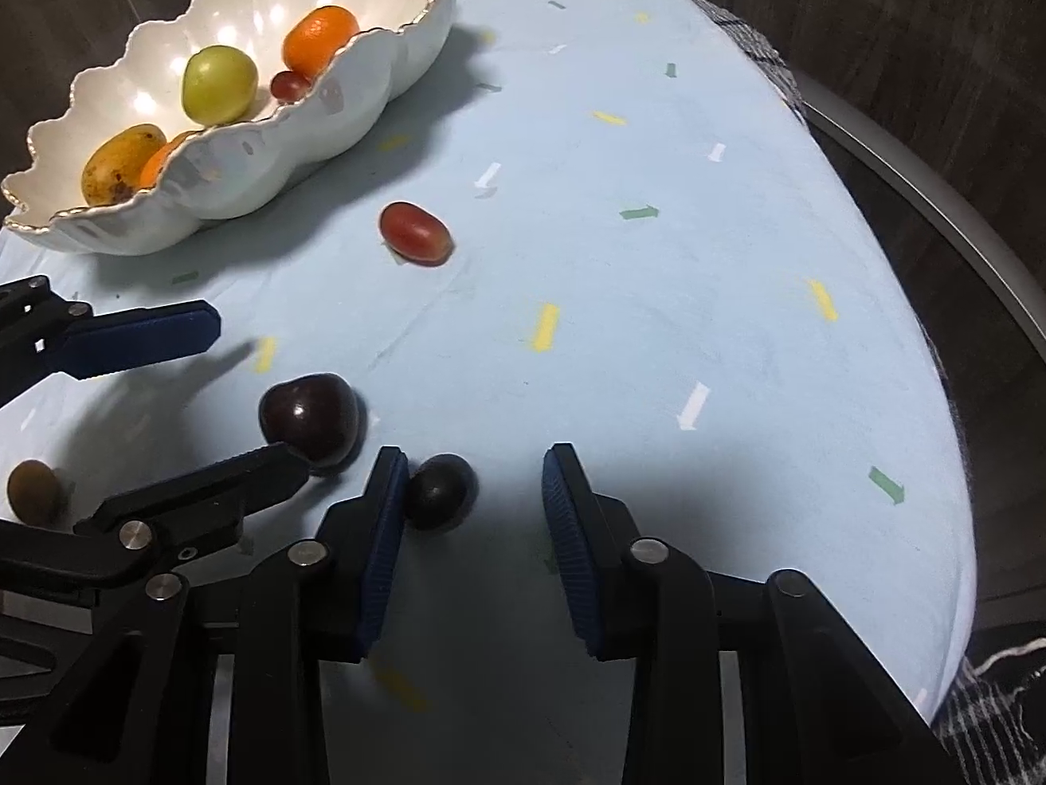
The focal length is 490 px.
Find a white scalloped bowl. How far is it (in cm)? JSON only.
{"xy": [274, 165], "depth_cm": 16.0}
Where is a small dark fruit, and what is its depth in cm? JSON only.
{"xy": [439, 492], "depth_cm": 11.5}
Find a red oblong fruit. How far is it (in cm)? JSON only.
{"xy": [415, 233], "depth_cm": 16.4}
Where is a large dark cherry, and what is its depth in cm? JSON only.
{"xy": [310, 420], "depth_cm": 12.4}
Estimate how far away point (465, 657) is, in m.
0.101
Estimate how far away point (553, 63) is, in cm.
22.8
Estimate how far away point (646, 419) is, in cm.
12.6
